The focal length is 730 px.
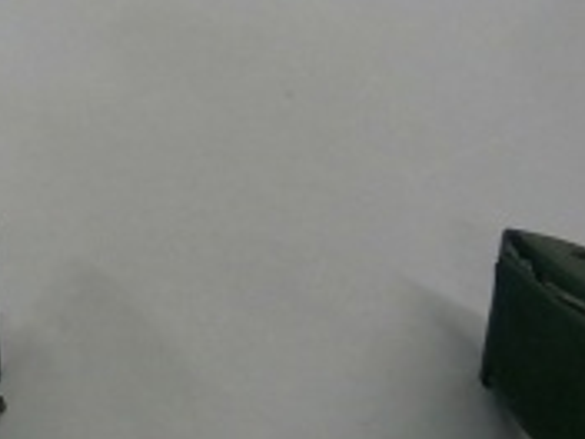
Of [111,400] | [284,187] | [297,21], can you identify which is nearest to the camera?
[111,400]

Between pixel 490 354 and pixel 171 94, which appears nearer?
pixel 490 354

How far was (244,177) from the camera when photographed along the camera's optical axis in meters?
0.124

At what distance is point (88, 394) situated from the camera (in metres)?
0.101

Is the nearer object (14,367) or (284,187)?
(14,367)

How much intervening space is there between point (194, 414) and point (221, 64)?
6.6 centimetres

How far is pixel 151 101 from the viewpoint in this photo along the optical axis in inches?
5.10

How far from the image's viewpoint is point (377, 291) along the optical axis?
4.56 inches

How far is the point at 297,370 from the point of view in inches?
4.22

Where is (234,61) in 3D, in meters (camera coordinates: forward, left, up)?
(0.137, 0.011, 0.030)

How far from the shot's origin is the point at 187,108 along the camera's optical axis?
130 millimetres

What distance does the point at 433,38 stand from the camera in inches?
5.76

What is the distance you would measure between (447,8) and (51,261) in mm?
93

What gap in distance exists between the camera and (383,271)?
0.118 meters

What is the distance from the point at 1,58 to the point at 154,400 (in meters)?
0.073

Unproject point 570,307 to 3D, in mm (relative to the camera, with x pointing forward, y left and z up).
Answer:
(80, -28, -9)

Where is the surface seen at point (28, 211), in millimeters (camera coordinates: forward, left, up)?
(115, 44, 1)

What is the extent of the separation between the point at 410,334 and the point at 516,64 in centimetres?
6.2

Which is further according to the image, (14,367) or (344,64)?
(344,64)

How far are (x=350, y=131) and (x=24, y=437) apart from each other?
0.075 metres

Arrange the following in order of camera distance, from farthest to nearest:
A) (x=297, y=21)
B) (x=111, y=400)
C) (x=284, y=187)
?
(x=297, y=21)
(x=284, y=187)
(x=111, y=400)

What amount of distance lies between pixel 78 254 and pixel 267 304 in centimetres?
3.1

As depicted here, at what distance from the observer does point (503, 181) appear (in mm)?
130
